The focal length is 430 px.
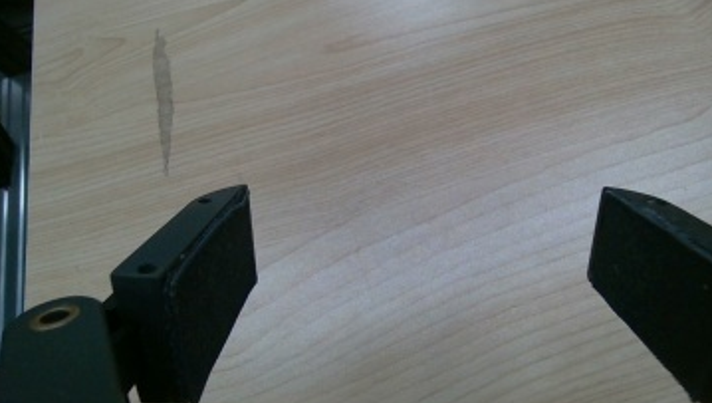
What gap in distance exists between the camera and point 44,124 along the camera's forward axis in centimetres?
24.9

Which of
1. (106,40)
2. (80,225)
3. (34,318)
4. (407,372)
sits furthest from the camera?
(106,40)

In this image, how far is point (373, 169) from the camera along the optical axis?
0.203 metres

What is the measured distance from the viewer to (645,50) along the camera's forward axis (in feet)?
0.653

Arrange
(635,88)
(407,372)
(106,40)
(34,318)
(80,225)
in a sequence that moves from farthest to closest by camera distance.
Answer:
1. (106,40)
2. (80,225)
3. (635,88)
4. (407,372)
5. (34,318)

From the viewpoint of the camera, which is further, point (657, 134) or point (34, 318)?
point (657, 134)

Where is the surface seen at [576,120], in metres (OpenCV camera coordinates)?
(0.102, -0.038, 0.193)

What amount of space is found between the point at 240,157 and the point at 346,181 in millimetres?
56

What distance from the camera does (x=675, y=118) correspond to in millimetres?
184

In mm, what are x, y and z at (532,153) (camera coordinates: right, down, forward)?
(80, -22, 191)

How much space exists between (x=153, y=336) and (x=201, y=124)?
17.8 centimetres

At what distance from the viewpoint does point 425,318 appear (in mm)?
175

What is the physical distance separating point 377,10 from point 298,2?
0.157ft

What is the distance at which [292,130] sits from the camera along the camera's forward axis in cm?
22.0

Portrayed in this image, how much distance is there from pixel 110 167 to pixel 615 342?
249mm

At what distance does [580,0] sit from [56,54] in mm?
301

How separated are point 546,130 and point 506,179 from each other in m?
0.031

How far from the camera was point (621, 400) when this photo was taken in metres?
0.151

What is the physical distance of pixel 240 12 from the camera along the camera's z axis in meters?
0.255

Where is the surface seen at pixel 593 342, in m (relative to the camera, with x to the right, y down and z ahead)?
(0.092, 0.054, 0.160)

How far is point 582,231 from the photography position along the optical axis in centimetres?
17.5

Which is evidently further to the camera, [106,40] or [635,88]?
[106,40]
